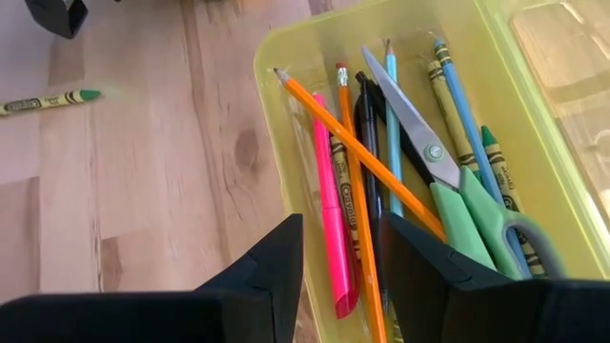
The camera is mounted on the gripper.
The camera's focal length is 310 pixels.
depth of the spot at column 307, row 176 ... 20.1 cm.
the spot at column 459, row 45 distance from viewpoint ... 20.5 cm.
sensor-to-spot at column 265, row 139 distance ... 21.2 cm.
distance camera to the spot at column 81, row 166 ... 22.0 cm.
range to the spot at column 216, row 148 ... 21.4 cm.
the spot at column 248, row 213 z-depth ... 20.1 cm.
